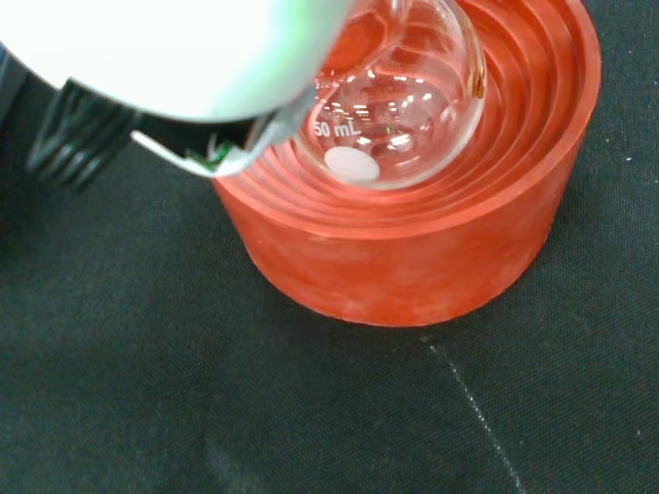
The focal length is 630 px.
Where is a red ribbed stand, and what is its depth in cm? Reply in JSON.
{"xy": [417, 256], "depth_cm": 13.0}
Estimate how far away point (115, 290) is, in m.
0.178
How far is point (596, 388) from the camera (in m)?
0.150
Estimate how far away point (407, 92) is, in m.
0.135
